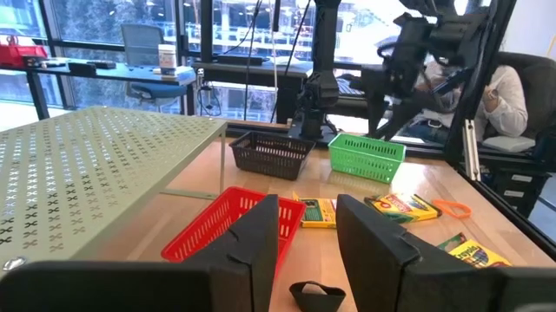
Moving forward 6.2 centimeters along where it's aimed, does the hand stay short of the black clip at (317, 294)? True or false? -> true
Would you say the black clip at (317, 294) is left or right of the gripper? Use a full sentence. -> The side of the gripper that the black clip at (317, 294) is on is the right.
